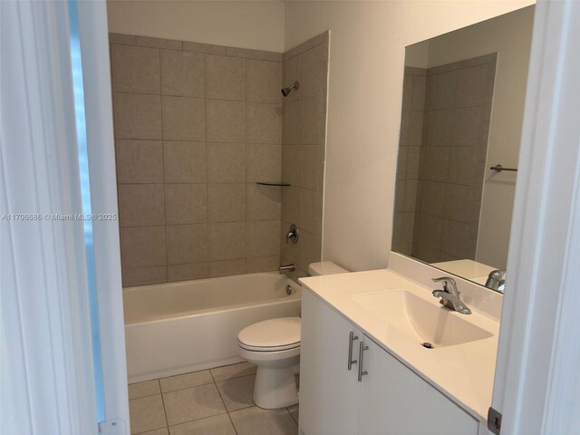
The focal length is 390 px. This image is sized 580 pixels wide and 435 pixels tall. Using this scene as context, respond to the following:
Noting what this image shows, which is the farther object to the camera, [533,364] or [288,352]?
[288,352]

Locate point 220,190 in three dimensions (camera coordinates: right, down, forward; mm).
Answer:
(-560, -216, 3168)

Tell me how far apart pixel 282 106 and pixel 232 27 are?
70cm

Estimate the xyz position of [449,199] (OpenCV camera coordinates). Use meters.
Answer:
(0.70, -0.08, 1.73)

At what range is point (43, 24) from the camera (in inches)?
15.2

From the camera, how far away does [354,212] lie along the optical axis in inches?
90.0

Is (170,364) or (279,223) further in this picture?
(279,223)

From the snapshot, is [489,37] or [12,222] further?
[489,37]

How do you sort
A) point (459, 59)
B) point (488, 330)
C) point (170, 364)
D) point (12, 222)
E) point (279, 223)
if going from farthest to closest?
point (279, 223) > point (170, 364) > point (459, 59) > point (488, 330) > point (12, 222)

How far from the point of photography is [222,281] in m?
3.28

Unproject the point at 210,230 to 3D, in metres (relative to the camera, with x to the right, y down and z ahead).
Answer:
(-0.65, 0.11, 3.20)

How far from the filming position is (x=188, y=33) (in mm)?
2863

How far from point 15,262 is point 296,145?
2.68 m

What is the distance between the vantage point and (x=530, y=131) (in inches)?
25.8

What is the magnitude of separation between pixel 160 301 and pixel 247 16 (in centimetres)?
230

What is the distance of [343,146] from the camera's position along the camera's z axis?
2350 mm

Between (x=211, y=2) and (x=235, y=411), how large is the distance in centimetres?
277

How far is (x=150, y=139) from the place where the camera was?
2.89 metres

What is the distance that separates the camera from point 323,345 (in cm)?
164

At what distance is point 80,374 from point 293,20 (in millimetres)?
3011

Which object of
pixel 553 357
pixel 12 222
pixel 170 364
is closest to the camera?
pixel 12 222

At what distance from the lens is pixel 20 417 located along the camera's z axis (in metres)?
0.43

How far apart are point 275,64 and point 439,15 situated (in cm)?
175
